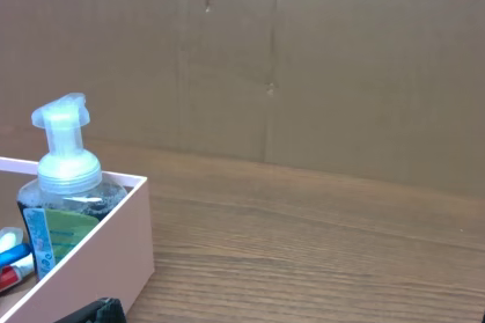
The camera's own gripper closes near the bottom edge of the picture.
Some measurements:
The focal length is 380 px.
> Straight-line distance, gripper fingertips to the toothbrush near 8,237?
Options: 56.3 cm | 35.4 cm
35.4 cm
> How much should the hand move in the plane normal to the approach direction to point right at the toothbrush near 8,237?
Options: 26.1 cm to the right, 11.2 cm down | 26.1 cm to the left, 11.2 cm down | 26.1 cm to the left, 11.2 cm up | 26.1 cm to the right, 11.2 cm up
26.1 cm to the left, 11.2 cm down
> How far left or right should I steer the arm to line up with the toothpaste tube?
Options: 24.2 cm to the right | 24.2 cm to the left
24.2 cm to the left
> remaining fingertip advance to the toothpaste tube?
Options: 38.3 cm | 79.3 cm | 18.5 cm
18.5 cm
